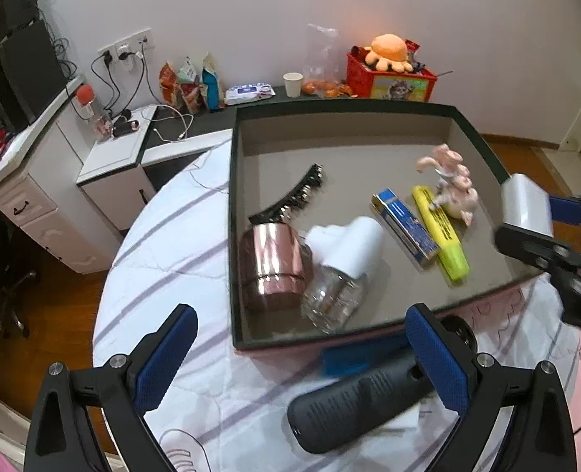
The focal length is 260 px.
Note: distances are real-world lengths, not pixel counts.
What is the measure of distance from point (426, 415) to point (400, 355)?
6.9cm

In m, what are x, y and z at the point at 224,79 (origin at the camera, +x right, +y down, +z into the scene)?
(-0.281, -0.647, 0.905)

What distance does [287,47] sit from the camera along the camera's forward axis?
0.823 m

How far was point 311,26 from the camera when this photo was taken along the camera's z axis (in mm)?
686

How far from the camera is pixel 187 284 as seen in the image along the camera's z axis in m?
0.212

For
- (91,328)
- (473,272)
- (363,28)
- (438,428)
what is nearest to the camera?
(438,428)

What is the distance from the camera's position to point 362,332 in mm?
145

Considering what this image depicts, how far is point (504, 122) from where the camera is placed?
126.0cm

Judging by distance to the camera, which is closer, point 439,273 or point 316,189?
point 439,273

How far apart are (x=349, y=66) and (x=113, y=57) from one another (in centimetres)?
98.5

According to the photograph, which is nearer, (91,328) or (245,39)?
(245,39)

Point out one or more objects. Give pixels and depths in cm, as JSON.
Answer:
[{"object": "yellow highlighter", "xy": [441, 233], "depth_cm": 20.9}]

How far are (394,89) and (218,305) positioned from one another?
0.990 meters

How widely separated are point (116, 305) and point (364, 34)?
1.169 metres

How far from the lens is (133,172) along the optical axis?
2.513ft

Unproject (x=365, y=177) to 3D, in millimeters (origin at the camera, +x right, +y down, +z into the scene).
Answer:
(81, -63, 265)

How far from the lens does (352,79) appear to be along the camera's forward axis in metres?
0.903

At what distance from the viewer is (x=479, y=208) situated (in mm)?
242
